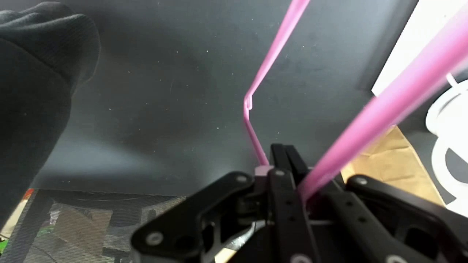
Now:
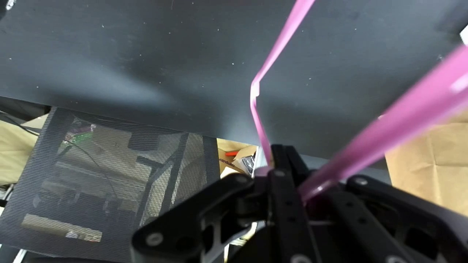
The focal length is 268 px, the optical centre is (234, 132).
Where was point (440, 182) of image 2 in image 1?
hidden
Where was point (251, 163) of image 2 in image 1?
hidden
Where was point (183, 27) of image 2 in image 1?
[178, 104]
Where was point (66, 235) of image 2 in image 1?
out of view
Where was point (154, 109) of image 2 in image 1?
[146, 177]
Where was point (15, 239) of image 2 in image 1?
out of view
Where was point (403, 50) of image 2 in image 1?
[339, 104]
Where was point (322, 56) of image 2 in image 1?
[285, 114]
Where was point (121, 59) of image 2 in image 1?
[122, 135]
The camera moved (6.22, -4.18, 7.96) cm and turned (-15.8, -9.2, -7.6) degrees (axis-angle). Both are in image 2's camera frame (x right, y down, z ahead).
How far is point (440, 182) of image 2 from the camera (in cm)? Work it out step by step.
In image 1: hidden, so can't triangulate
Depth ≈ 32.3 cm
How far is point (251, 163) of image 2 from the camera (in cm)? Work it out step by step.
In image 1: hidden, so can't triangulate
Depth ≈ 200.3 cm
